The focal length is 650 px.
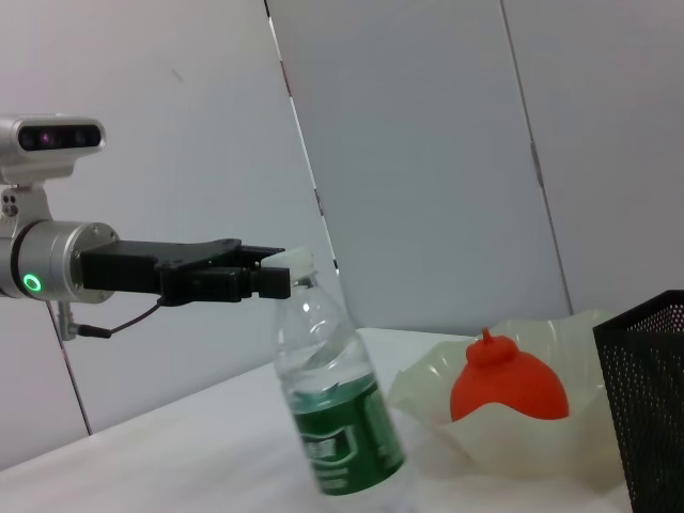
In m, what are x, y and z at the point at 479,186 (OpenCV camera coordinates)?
(0.148, -0.081, 0.737)

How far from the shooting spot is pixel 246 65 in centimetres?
92.9

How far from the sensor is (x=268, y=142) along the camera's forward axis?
0.948 meters

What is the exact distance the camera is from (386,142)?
837mm

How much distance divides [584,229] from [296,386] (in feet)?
1.258

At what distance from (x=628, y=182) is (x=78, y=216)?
624 mm

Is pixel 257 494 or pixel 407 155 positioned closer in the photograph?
pixel 257 494

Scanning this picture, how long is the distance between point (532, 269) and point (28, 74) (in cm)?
62.8

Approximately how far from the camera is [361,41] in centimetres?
81.9

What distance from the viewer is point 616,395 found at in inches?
13.42

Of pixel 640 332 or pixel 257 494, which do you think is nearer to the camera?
pixel 640 332

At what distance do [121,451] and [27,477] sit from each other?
0.335 feet

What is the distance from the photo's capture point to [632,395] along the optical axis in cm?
33.3

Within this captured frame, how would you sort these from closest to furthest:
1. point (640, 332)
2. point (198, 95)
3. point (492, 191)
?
1. point (640, 332)
2. point (492, 191)
3. point (198, 95)

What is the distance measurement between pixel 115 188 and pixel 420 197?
0.387m

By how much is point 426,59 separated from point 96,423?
0.600m

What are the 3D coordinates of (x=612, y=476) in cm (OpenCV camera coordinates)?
(16.3, 13.5, 40.4)

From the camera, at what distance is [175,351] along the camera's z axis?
87.1 centimetres

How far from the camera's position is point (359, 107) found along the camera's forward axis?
0.858 metres

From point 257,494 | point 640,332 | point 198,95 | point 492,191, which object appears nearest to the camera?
point 640,332

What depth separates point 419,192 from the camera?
816mm

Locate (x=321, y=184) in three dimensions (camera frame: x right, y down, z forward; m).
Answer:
(-0.042, -0.111, 0.976)

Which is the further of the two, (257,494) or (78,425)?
(78,425)
